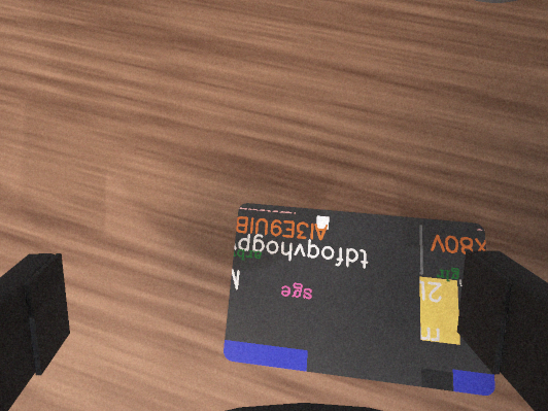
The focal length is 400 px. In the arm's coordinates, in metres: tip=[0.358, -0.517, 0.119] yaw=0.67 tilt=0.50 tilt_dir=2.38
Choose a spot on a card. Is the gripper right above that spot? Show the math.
Card: pixel (353, 297)
Where the gripper would land: (265, 290)
Offset right in the image ≈ 0.029 m
Offset up in the image ≈ -0.002 m
Image right, in the arm's axes = (cos(yaw), sin(yaw)) = (cos(0.67), sin(0.67)) = (0.784, 0.621)
Image up, in the arm's axes = (-sin(yaw), cos(yaw)) = (-0.621, 0.784)
Move = offset right × image right + offset up × image up = 0.029 × (0.784, 0.621) + (-0.002) × (-0.621, 0.784) = (0.024, 0.016) m
New position = tip + move = (0.358, -0.517) + (0.024, 0.016) = (0.382, -0.501) m
Distance to move = √(0.024² + 0.016²) = 0.029 m
Lined up (within 0.02 m)? 0.029 ≥ 0.02, so no
